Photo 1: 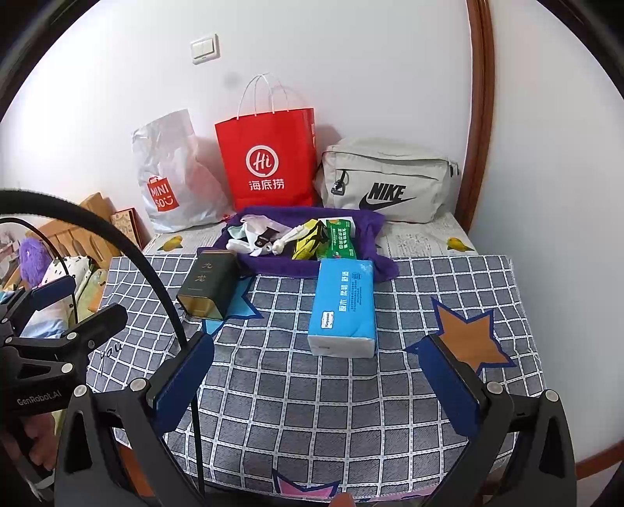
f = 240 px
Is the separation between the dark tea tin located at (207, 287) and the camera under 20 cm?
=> no
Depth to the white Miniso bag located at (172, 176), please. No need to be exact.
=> 49 cm
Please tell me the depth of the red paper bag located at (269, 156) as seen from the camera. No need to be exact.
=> 54 cm
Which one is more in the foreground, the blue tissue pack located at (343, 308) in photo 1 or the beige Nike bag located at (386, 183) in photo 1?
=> the blue tissue pack
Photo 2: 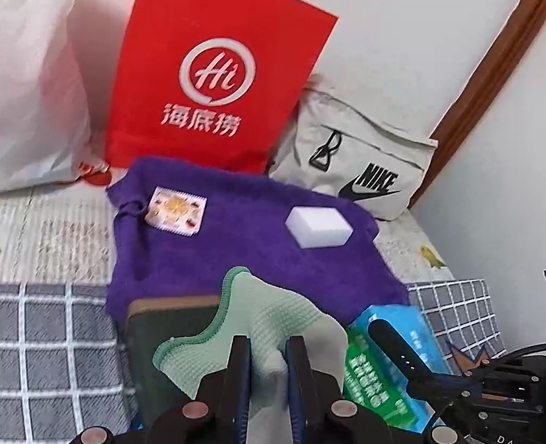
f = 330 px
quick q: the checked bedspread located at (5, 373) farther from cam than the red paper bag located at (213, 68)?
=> no
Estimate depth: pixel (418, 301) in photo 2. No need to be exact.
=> 46 cm
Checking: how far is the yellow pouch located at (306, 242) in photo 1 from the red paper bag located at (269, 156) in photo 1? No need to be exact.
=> 24 cm
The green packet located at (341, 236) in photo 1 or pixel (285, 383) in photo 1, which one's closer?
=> pixel (285, 383) in photo 1
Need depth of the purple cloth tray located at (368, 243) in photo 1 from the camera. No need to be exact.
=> 48 cm
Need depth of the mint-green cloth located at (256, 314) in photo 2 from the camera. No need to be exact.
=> 12 cm
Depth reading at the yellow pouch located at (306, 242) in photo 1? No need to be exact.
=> 49 cm
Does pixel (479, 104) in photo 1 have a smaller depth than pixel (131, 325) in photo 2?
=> no
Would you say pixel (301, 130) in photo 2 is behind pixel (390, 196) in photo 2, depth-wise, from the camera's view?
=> no
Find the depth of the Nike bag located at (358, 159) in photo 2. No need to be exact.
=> 50 cm
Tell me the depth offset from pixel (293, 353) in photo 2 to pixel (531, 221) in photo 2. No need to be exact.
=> 48 cm
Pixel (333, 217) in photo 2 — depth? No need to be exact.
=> 47 cm
